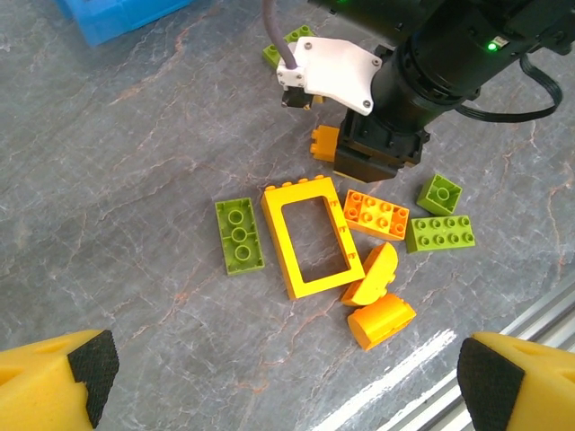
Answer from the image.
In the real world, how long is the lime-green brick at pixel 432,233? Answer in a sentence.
I'd guess 0.068 meters.
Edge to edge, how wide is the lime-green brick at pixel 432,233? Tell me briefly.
roughly 0.031 meters
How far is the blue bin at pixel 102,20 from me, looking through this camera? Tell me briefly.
About 0.317 meters from the camera.
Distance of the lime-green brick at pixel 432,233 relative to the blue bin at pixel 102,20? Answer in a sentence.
I'd say 0.366 meters.
